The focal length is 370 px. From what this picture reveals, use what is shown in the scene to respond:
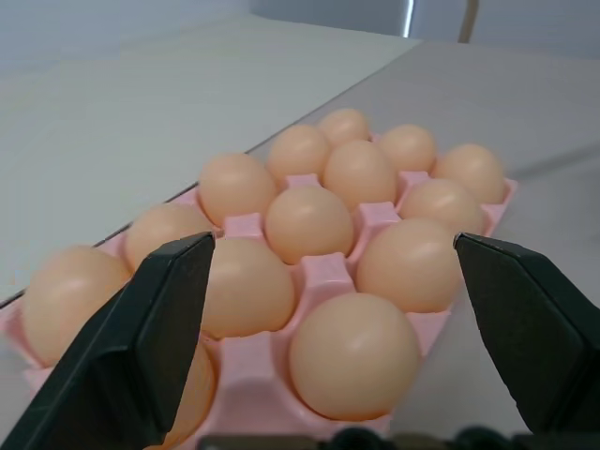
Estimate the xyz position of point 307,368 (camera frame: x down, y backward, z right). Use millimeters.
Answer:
(45, -116, 2)

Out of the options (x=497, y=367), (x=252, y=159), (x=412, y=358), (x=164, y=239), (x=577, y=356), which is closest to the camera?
(x=577, y=356)

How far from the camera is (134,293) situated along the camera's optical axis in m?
0.07

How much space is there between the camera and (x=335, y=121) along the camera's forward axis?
0.777ft

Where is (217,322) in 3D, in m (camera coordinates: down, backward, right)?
(0.033, -0.127, -0.029)

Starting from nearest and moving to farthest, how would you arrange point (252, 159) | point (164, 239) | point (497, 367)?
point (497, 367), point (164, 239), point (252, 159)

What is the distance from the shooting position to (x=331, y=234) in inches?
6.18

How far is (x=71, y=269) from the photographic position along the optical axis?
0.439ft

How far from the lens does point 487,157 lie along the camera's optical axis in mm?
204

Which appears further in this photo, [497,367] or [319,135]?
[319,135]

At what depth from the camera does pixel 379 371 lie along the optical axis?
109 millimetres

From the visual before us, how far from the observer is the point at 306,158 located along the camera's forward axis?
0.20 m

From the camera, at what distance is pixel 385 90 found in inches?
16.37

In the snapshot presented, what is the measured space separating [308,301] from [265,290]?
1.9 centimetres

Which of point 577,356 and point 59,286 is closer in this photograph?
point 577,356

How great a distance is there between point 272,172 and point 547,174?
20.4cm

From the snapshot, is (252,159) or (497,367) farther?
(252,159)

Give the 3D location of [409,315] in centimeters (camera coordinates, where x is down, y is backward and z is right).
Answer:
(3.2, -13.5, 4.0)

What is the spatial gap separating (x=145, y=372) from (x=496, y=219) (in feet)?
0.57

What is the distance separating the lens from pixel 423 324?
5.15 inches

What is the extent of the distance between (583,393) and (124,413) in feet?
0.26

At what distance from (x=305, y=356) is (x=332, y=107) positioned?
0.30 metres

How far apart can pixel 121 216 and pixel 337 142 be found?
0.14 m
